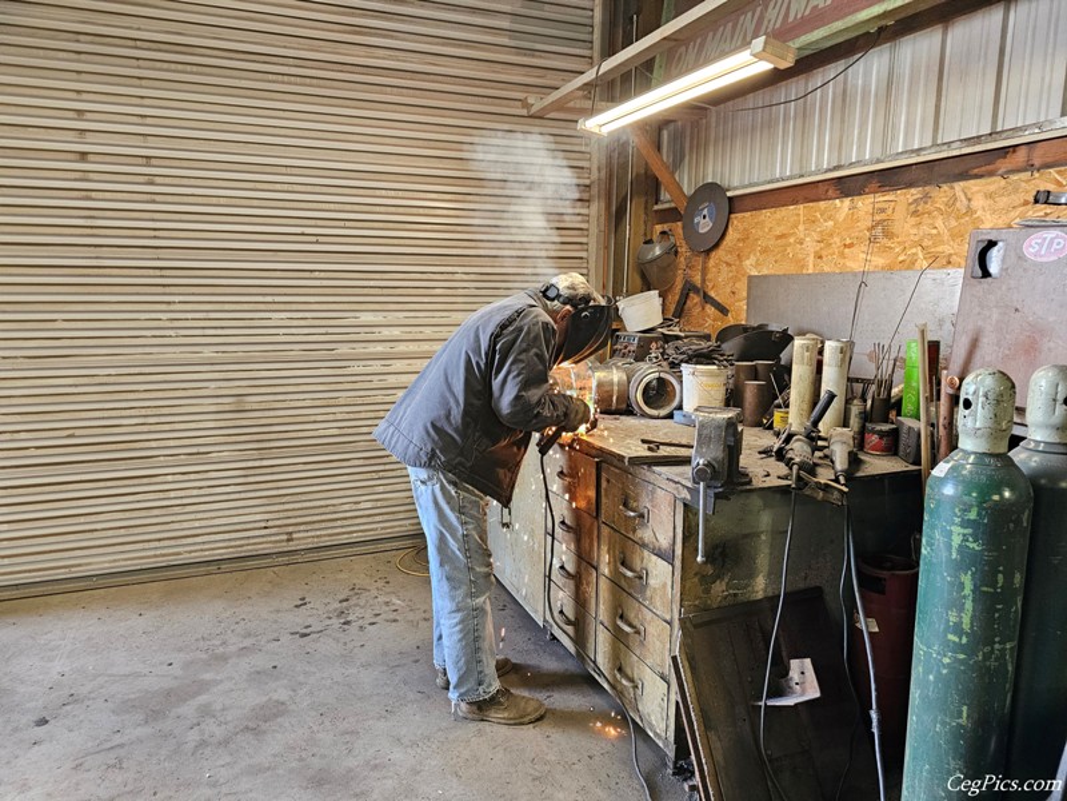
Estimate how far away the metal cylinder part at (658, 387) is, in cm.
335.2
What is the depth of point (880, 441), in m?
2.59
